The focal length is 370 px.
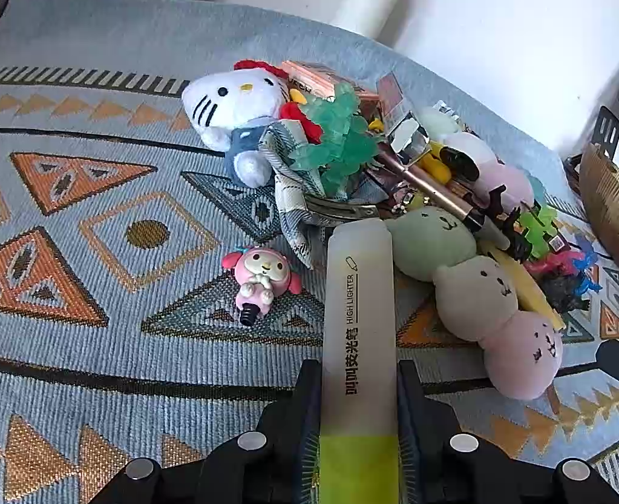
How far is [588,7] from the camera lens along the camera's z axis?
12.16 inches

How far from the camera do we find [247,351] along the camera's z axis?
13.3 centimetres

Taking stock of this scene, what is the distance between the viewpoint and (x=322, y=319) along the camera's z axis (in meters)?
0.154

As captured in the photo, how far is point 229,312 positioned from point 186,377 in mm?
32

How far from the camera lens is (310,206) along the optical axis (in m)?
0.158

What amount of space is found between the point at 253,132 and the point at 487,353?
0.155m

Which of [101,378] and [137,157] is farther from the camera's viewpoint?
[137,157]

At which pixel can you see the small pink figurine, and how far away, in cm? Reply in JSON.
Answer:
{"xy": [263, 275], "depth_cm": 13.9}

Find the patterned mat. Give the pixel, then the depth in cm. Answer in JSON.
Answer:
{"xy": [57, 357], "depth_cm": 10.4}

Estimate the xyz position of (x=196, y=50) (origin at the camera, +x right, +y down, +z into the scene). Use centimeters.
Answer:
(-9.8, -16.8, 27.1)

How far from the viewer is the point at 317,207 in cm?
16.1

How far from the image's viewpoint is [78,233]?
139 millimetres

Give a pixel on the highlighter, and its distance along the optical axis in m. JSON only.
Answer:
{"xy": [358, 387], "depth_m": 0.106}

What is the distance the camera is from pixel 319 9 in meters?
0.346

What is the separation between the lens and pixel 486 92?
16.76 inches

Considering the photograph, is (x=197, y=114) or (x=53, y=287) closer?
(x=53, y=287)

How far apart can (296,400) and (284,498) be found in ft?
0.108

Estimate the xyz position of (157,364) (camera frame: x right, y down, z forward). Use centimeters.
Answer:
(-5.3, 3.8, 11.7)

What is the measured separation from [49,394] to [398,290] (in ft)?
0.523

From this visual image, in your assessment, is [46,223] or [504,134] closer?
[46,223]
